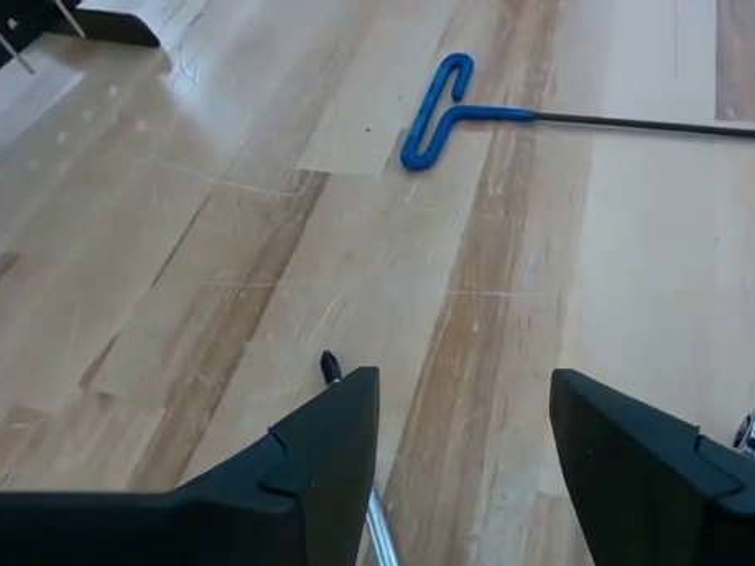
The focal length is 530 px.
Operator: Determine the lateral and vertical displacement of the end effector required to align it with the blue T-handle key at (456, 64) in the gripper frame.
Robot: 0.4 inches to the right / 3.0 inches up.
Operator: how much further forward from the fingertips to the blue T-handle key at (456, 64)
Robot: Roughly 7.8 inches.
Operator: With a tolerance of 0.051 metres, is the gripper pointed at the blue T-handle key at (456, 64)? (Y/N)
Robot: N
